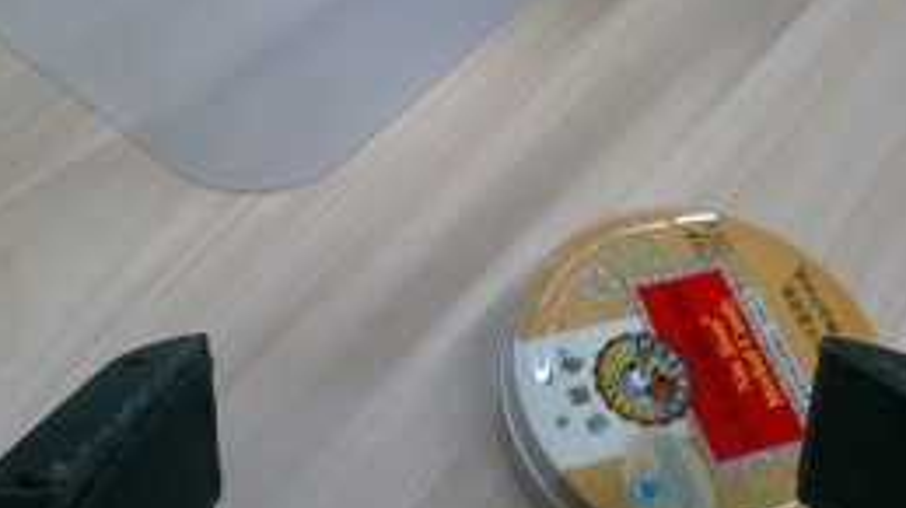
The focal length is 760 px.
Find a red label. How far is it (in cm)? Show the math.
Location: (746, 415)
Edges: (676, 277), (762, 450)
Size in the image = sqrt((762 - 676)^2 + (450 - 277)^2) = 193 px
Actual size: about 3.5 cm
Distance = focal length * actual size / size in the image = 760 * 3.5 / 193 = 13.8 cm
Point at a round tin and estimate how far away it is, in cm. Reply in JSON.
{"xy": [676, 313], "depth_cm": 14.1}
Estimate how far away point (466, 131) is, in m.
0.19
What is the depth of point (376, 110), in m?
0.19
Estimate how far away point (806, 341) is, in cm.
14.0
